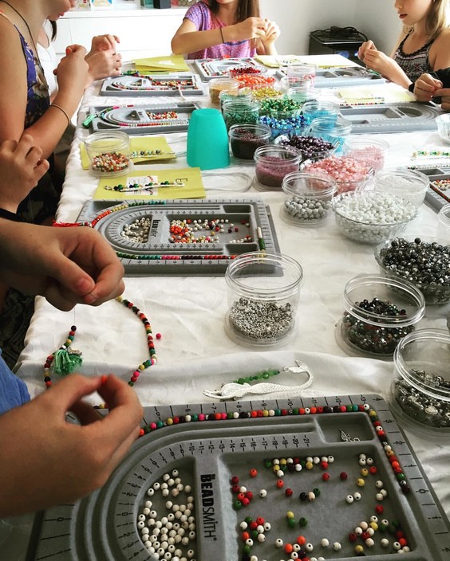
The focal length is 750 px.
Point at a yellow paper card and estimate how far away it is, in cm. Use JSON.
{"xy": [155, 191], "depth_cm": 93.8}
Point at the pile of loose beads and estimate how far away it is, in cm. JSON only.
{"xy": [372, 215], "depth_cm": 82.2}
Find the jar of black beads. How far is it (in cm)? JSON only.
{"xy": [378, 315], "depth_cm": 67.5}
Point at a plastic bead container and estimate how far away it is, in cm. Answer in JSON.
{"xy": [262, 298], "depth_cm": 70.4}
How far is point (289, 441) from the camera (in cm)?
61.3
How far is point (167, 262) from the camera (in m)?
0.787
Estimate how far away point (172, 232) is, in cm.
84.7
